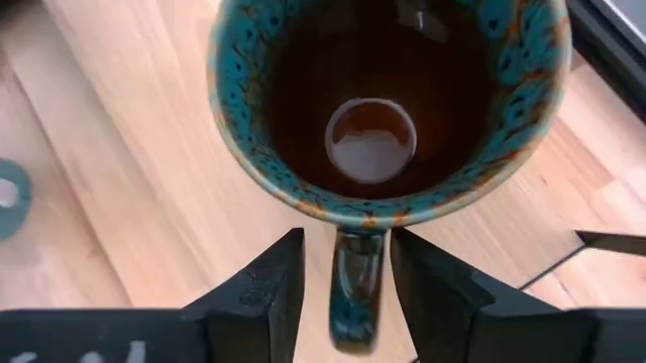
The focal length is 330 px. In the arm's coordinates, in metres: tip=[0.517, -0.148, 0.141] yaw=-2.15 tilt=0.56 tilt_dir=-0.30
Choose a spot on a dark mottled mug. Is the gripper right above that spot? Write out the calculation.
Dark mottled mug: pixel (523, 24)
Going straight down, the gripper lands at: (353, 239)
Offset right in the image ≈ 0.047 m
Offset up in the image ≈ 0.057 m
Image right, in the arm's axes = (cos(yaw), sin(yaw)) = (cos(-2.15), sin(-2.15)) = (-0.547, -0.837)
Image up, in the arm's axes = (-sin(yaw), cos(yaw)) = (0.837, -0.547)
Move = offset right × image right + offset up × image up = 0.047 × (-0.547, -0.837) + 0.057 × (0.837, -0.547) = (0.022, -0.071) m
Goal = tip + move = (0.517, -0.148) + (0.022, -0.071) = (0.539, -0.219) m
Distance to move = √(0.022² + (-0.071)²) = 0.074 m
Lined up (within 0.02 m)? 0.074 ≥ 0.02, so no
